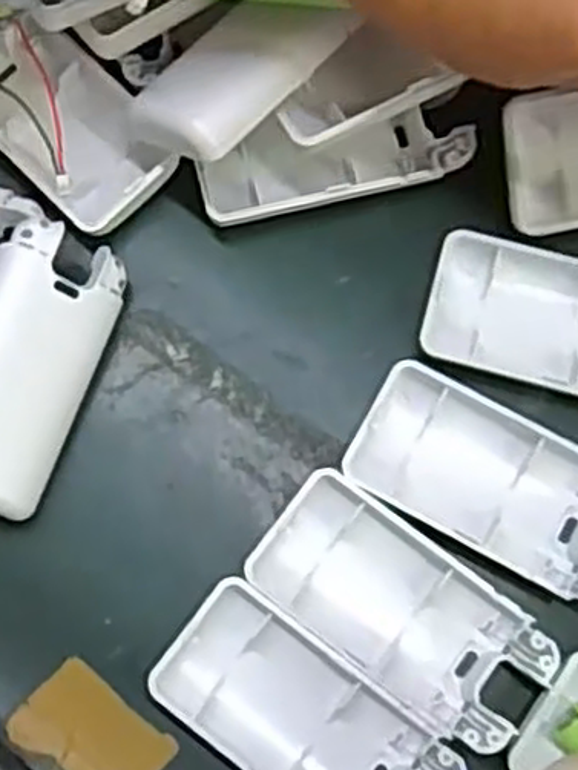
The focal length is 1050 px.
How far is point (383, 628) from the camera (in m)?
0.326
